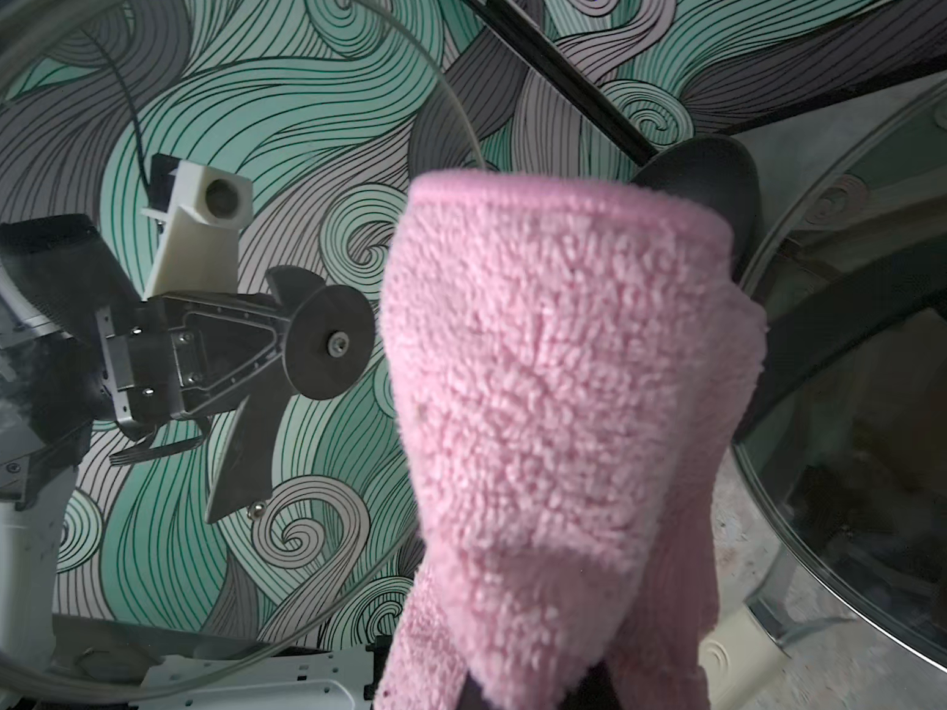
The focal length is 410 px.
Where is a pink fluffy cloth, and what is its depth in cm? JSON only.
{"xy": [575, 332], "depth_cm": 5.9}
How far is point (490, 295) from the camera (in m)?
0.060
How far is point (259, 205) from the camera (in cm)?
57.5
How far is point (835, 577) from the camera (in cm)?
19.9
